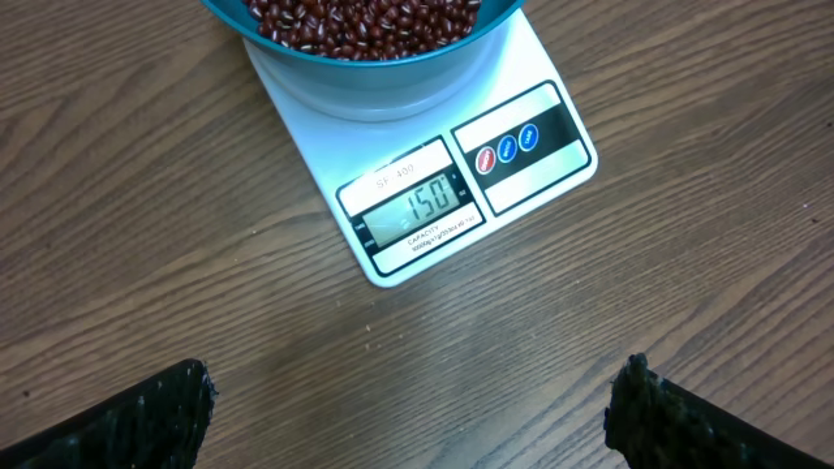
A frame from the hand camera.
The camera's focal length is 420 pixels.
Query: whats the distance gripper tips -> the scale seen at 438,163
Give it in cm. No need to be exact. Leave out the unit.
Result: 16
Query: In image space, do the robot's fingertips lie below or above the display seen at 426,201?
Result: below
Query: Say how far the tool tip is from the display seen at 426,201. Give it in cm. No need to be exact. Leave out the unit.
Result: 15
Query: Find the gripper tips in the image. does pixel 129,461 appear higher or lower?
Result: lower
